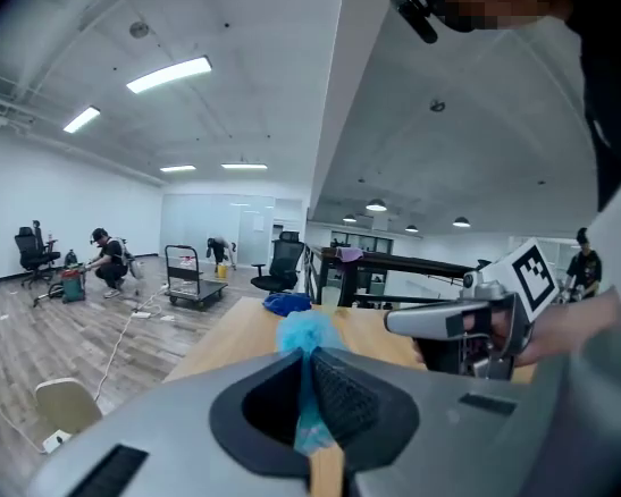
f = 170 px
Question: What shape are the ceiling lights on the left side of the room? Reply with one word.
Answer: Rectangular

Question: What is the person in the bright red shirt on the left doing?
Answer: Their shirt is black; they're crouching.

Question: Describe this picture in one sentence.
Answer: A gripper holds something light blue and filmy above a wooden table, in a white-walled room where several people in dark clothes are at work.

Question: Compare pixel [361, 109] with the cart @ [195, 276]: which one is closer to the camera?
Answer: That would be the cart @ [195, 276].

Question: How far into the scene is pixel [362, 131], counting from the camera, in meters?
Answer: Roughly 3.02 m from the viewpoint.

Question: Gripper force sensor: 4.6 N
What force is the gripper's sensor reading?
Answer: The gripper's force sensor reads 4.6 N.

